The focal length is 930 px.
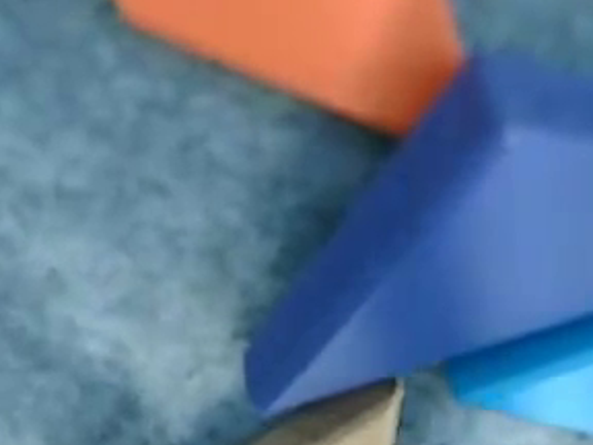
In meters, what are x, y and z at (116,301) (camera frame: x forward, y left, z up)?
(0.103, 0.020, -0.009)

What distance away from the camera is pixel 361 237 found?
0.084 m

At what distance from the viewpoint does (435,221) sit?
0.251 ft

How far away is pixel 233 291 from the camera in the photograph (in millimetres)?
103

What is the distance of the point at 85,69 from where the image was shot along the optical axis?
0.090 meters

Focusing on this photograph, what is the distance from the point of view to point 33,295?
10.3 cm

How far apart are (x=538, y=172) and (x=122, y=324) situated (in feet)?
0.170

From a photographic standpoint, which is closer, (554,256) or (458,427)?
(554,256)

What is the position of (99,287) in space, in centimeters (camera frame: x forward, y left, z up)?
(10.2, 2.2, -0.7)

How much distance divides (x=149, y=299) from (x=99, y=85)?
25 millimetres

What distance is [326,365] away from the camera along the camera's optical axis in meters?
0.093

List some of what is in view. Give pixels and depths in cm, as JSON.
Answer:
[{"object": "dark blue triangle", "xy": [552, 209], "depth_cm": 7.8}]

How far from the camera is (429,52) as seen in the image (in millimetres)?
81

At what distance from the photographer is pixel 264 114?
0.092 meters

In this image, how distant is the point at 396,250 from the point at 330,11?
2.0 centimetres

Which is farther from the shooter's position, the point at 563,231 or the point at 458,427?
the point at 458,427

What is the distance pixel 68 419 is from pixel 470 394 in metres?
0.048

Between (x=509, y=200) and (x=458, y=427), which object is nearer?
(x=509, y=200)
